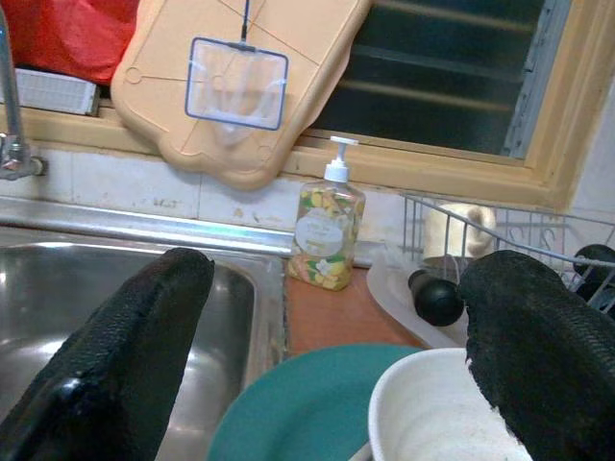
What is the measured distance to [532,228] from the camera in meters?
0.608

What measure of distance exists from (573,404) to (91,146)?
2.082 ft

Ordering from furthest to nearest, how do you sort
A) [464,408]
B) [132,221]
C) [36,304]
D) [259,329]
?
[132,221] > [36,304] > [259,329] > [464,408]

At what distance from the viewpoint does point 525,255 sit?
87mm

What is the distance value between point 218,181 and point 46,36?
31.7cm

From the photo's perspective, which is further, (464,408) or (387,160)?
(387,160)

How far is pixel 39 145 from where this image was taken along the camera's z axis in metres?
0.557

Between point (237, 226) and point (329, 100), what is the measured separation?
251mm

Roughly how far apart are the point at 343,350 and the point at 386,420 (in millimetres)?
88

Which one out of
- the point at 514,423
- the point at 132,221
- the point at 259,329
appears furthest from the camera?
the point at 132,221

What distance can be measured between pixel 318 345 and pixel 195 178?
1.095ft

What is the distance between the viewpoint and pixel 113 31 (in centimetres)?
54.5

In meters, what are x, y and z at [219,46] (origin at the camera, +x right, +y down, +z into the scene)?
(-0.112, -0.233, 0.494)

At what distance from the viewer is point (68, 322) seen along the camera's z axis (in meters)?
0.501

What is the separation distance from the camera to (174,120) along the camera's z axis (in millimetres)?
542

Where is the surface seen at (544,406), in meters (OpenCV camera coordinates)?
(0.043, 0.032, 0.069)

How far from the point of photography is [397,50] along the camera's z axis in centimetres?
61.9

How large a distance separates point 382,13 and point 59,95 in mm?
506

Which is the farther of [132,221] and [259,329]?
[132,221]

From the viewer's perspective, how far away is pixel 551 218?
0.611 meters

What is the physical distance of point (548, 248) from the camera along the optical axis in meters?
0.613

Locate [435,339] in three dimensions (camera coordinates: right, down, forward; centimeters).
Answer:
(11.6, 10.1, 34.5)

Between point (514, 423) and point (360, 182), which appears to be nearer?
point (514, 423)
